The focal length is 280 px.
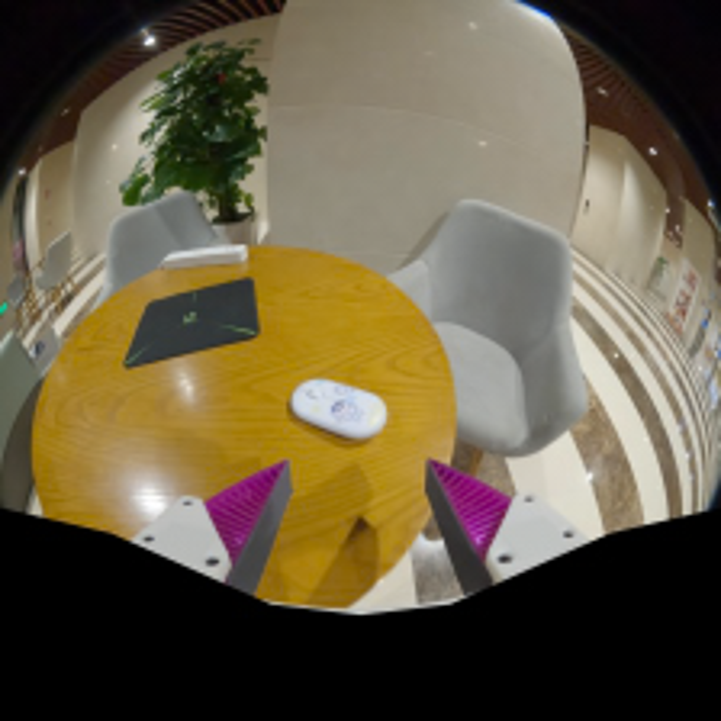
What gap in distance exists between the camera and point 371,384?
13.78 inches

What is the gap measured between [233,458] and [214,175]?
5.021ft

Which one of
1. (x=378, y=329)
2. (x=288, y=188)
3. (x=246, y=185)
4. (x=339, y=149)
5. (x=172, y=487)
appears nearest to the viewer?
(x=172, y=487)

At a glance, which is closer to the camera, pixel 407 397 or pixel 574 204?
pixel 407 397

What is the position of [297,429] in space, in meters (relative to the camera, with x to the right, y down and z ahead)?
(-0.068, 0.076, 0.294)

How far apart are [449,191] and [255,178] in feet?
9.984

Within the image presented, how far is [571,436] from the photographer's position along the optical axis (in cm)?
125.1

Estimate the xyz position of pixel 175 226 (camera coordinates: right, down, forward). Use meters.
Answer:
(-0.847, -0.605, 0.967)

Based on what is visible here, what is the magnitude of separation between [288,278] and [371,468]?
413 mm

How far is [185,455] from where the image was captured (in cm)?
25.2

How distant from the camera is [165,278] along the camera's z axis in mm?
541

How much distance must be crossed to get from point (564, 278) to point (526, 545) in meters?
1.026

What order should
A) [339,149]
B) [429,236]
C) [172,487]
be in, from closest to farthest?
1. [172,487]
2. [339,149]
3. [429,236]

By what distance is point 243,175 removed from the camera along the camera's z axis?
1.111m

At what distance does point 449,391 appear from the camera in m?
0.349

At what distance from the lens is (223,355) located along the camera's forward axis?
1.206 feet

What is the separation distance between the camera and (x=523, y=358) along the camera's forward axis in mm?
879

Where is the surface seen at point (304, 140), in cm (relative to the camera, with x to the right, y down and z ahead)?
(-20.0, -77.3, 75.0)

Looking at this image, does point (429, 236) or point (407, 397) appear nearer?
point (407, 397)

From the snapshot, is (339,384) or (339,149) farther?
(339,149)

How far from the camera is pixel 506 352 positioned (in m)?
0.912

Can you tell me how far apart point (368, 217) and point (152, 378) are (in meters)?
0.944

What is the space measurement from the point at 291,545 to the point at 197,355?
293 mm
